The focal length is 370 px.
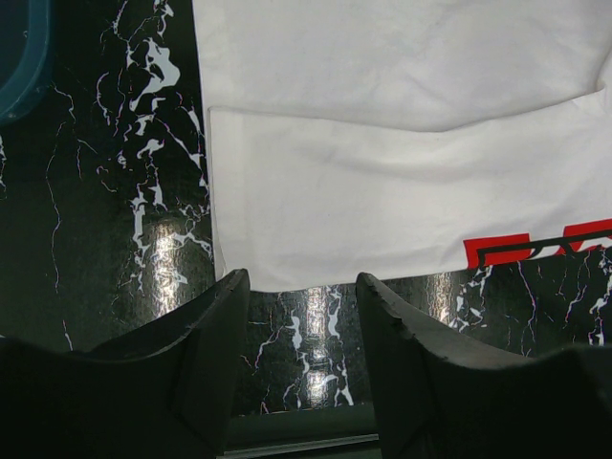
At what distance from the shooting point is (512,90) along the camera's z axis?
34.7cm

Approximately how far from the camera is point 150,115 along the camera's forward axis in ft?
0.960

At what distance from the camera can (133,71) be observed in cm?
28.9

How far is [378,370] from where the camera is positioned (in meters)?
0.112

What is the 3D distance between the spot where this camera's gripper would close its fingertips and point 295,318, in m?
0.181

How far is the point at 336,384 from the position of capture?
13.03 inches

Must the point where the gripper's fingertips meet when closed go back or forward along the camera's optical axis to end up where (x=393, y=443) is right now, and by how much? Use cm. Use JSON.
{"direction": "back", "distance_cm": 5.6}

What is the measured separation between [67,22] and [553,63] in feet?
1.393

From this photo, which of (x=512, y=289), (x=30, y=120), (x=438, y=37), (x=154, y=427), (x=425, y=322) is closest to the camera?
(x=154, y=427)

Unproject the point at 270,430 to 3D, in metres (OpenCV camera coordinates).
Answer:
(-0.033, 0.173, 0.324)

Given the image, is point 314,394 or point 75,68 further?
point 314,394

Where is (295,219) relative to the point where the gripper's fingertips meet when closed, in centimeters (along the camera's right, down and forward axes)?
(-0.9, -3.1, 16.6)

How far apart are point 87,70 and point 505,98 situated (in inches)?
14.16

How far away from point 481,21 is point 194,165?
0.956ft

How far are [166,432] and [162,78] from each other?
0.290 m

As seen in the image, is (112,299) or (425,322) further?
(112,299)

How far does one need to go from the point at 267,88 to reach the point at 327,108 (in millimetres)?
53

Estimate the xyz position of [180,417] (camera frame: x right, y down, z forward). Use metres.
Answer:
(-0.024, 0.035, 0.071)

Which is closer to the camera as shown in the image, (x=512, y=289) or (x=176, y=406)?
(x=176, y=406)

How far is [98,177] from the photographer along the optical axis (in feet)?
0.943

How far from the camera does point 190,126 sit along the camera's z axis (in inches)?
11.76

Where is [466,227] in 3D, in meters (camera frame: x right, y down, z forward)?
(0.145, -0.005, 0.340)

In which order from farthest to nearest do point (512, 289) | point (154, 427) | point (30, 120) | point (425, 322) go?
1. point (512, 289)
2. point (30, 120)
3. point (425, 322)
4. point (154, 427)

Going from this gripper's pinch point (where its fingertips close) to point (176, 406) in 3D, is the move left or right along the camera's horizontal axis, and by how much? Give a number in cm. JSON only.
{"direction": "left", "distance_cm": 2.2}

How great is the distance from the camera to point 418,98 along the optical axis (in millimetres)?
331

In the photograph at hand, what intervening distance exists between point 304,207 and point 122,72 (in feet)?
0.584

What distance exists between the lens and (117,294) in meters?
0.294
